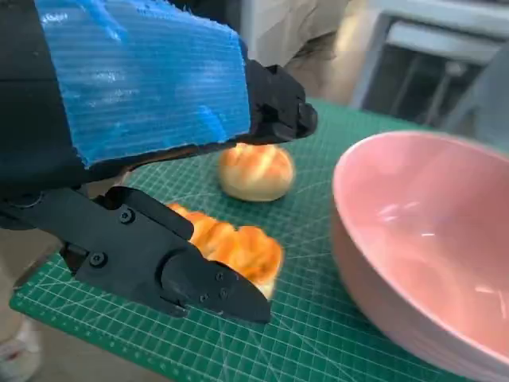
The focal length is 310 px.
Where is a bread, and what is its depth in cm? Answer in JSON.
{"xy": [255, 173], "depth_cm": 29.6}
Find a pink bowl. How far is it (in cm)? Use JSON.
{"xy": [419, 235], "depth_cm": 29.6}
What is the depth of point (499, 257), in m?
0.26
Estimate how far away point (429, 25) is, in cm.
96.0
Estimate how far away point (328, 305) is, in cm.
24.6
